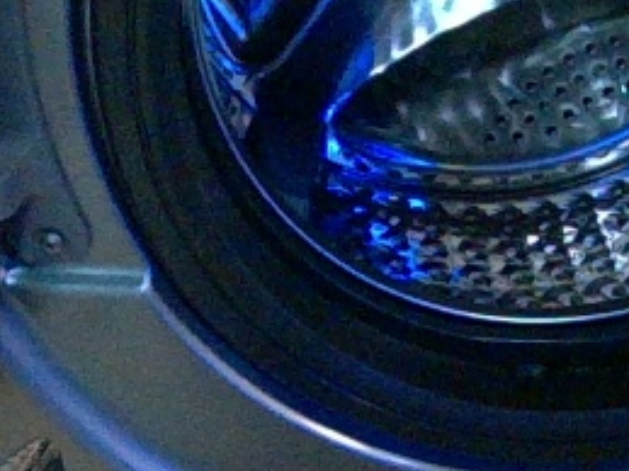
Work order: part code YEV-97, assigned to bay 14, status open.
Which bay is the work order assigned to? The work order is assigned to bay 14.
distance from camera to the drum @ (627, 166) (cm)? 72.7 cm.
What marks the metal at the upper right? It is dotted with small dark round holes.
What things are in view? A front-loading washing machine's open doorway, its dark rubber seal, its metal drum, and part of a brown object in the bottom left corner.
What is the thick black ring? A rubber door seal
